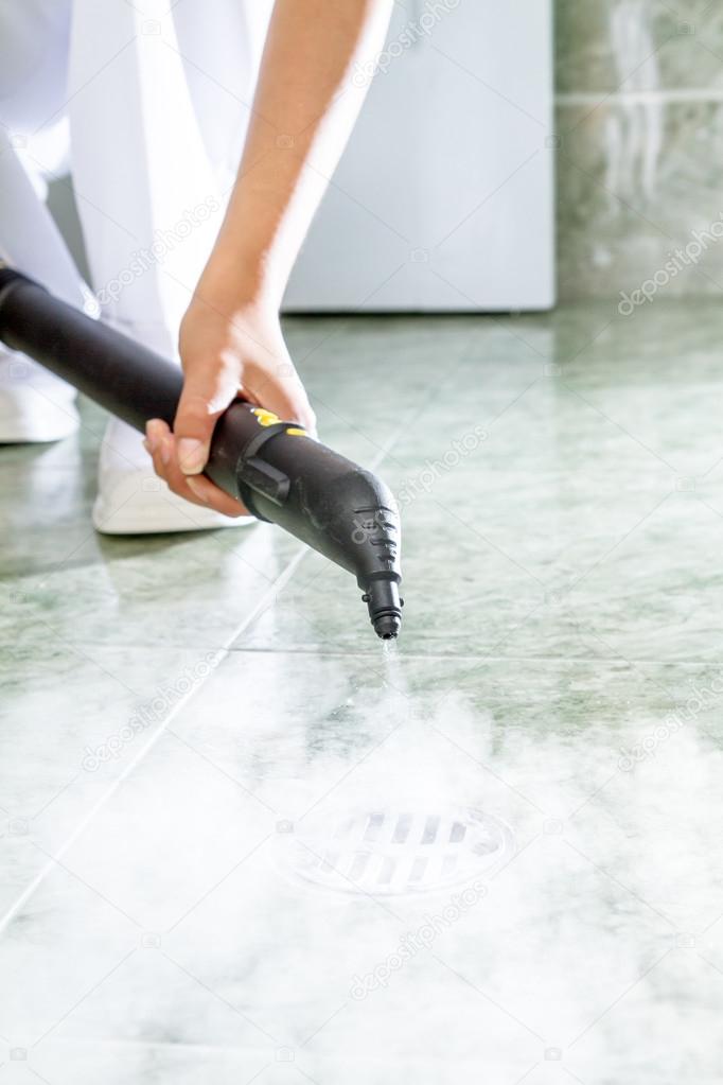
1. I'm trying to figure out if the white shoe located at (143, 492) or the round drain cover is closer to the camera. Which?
round drain cover
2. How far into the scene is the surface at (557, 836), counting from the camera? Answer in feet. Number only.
4.2
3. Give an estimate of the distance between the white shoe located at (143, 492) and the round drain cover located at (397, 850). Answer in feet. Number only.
1.9
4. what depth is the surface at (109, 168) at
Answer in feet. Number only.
5.7
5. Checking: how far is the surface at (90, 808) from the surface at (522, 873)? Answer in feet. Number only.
0.9
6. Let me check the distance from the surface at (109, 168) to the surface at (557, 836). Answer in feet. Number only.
2.3
